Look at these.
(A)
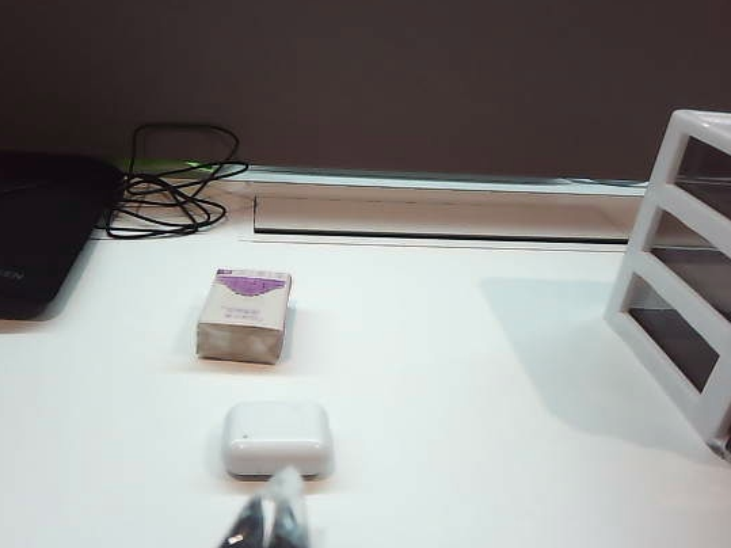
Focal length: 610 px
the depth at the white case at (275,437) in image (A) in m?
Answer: 0.314
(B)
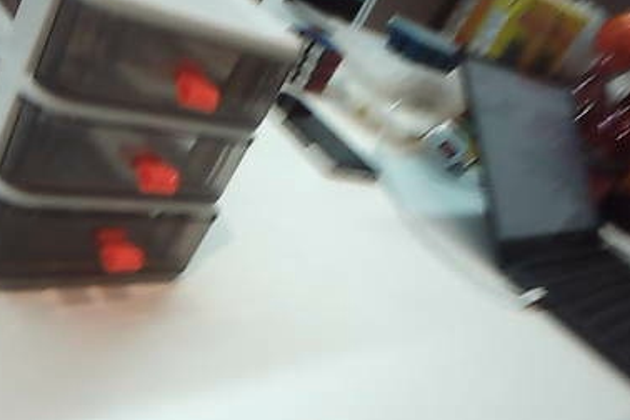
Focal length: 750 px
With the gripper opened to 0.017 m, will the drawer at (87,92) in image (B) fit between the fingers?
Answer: No.
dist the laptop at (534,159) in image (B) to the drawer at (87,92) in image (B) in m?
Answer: 0.585
